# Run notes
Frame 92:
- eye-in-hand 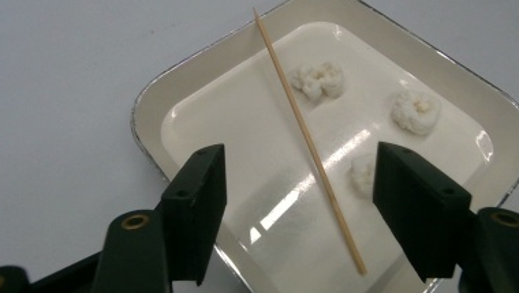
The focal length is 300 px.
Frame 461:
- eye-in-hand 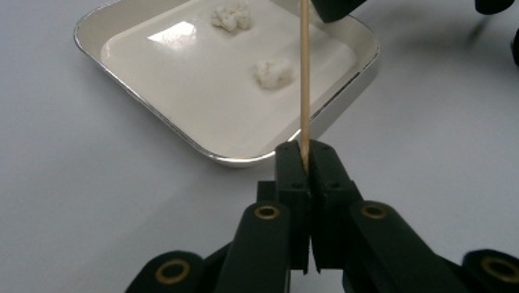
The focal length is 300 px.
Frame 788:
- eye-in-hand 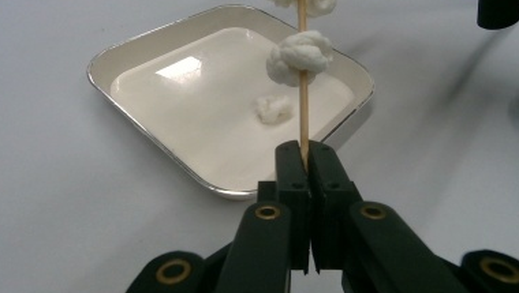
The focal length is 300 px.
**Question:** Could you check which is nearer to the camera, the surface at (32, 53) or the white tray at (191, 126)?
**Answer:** white tray at (191, 126)

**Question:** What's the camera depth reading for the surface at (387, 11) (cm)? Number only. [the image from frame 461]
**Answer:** 25.3

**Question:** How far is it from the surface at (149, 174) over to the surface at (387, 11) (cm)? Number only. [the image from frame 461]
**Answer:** 23.6

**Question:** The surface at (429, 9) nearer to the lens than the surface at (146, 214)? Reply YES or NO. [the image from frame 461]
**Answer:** NO

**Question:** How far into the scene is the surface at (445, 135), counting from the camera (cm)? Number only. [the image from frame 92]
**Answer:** 14.9

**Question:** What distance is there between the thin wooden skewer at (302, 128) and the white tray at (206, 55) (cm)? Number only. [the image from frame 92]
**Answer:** 6.6

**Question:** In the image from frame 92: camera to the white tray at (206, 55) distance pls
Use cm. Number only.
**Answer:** 16.3

